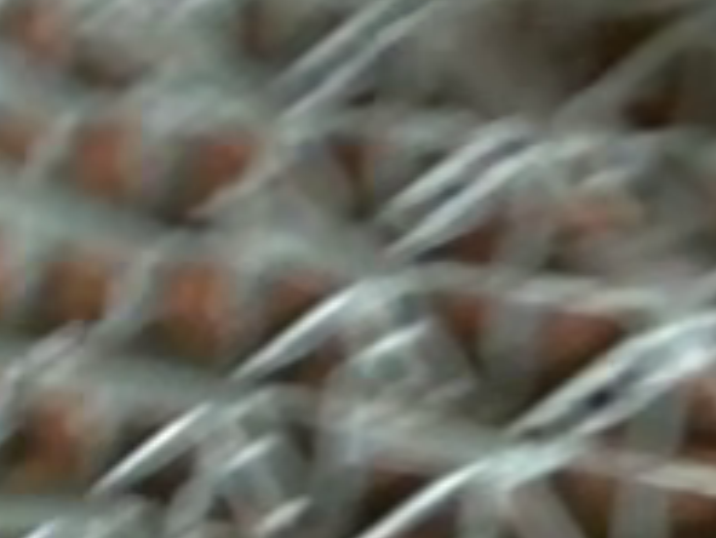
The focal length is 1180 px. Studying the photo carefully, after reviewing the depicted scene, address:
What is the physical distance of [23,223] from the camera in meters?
0.36

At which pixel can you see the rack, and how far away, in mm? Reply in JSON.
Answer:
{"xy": [412, 336], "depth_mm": 297}

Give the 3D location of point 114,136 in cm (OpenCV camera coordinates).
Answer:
(-7.1, -3.9, 34.8)

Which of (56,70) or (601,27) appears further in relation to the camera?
(56,70)

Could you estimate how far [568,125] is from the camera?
292 millimetres

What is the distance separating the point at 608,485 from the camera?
27.4cm

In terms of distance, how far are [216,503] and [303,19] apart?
13.4 cm

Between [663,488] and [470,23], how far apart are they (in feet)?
0.42

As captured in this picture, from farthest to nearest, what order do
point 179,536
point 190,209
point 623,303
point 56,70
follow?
point 56,70, point 190,209, point 179,536, point 623,303

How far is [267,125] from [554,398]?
0.360ft

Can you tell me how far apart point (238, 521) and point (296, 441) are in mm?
26

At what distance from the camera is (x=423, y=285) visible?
0.981 feet

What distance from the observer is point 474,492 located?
0.28 meters

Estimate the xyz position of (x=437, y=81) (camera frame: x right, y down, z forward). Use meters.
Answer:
(0.021, -0.048, 0.308)

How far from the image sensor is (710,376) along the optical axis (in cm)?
26.9

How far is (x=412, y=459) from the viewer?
0.953 ft

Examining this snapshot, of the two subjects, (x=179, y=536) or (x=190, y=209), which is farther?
(x=190, y=209)

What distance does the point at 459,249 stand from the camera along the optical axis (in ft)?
0.98
